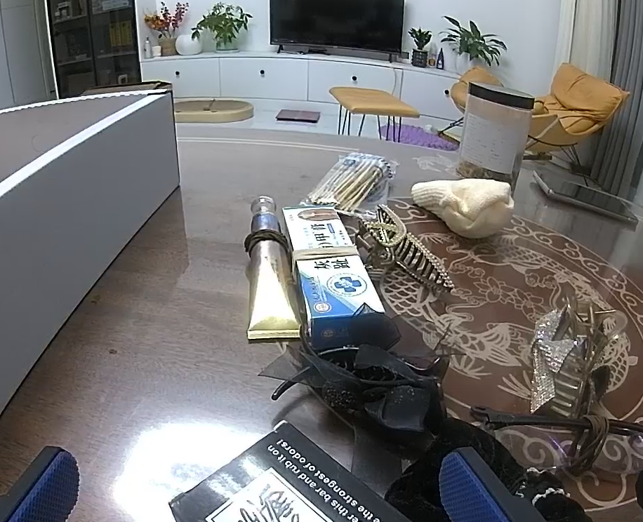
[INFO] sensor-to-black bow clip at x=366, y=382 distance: 19.3 cm
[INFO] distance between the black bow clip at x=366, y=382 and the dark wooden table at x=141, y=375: 12.2 cm
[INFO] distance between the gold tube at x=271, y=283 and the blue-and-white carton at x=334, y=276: 4.2 cm
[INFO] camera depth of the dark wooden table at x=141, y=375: 21.7 cm
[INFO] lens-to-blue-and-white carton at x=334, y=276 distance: 26.6 cm
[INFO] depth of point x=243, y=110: 275.0 cm
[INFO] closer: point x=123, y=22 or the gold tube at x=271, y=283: The gold tube at x=271, y=283
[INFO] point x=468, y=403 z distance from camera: 22.2 cm
